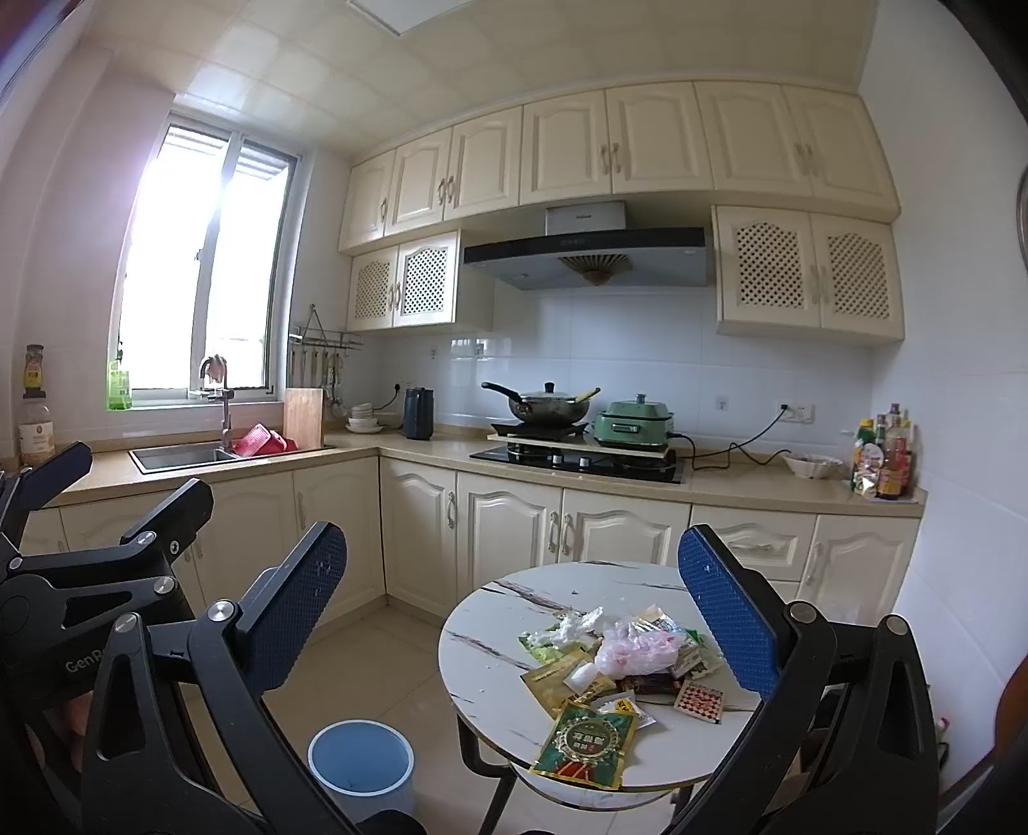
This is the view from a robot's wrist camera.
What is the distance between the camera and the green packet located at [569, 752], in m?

approx. 0.286 m

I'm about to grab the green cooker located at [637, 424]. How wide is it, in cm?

approx. 15.6 cm

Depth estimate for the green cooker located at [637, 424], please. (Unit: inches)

approx. 46.2 in

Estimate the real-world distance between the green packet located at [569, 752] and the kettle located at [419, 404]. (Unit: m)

approx. 1.598 m

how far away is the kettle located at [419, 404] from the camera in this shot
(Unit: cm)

approx. 176.5 cm

